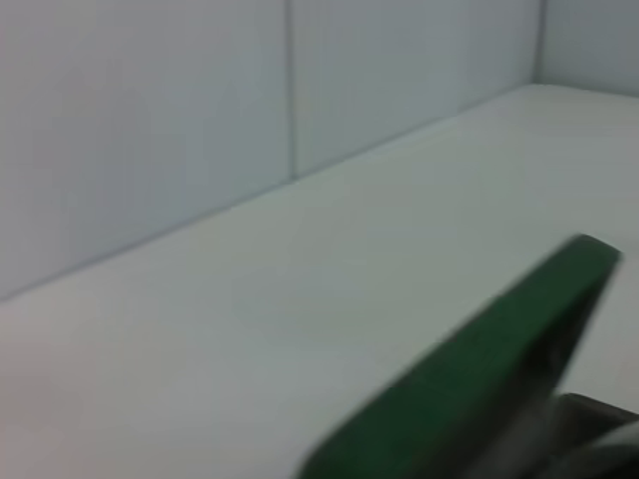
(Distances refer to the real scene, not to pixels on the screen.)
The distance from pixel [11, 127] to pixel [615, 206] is 35.6 centimeters.
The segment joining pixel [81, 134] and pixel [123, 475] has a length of 18.8 centimeters.
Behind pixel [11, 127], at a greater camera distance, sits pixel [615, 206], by 15.0 centimeters.
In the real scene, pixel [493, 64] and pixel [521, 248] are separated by 34.9 centimeters, point to point.
